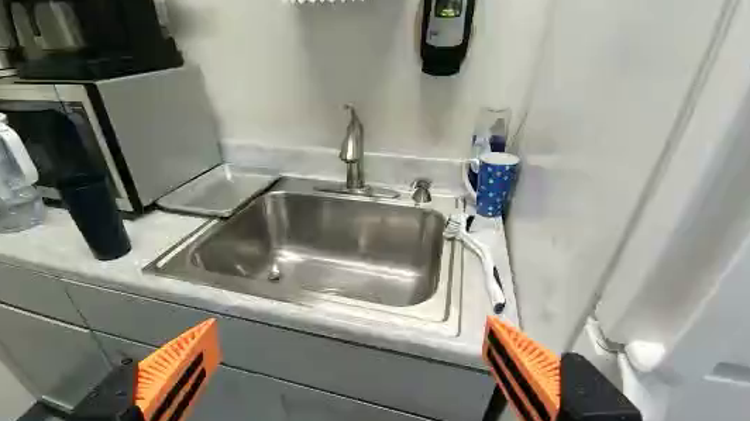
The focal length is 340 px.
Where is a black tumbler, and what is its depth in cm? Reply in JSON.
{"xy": [86, 195], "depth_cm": 61.4}
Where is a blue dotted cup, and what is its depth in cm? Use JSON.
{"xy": [491, 173], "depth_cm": 77.4}
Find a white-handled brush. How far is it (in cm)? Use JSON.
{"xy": [456, 228], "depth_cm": 75.0}
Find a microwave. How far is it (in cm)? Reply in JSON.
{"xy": [140, 130], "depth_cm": 81.1}
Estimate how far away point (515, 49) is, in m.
0.774
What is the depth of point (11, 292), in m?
0.823
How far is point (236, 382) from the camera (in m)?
0.748
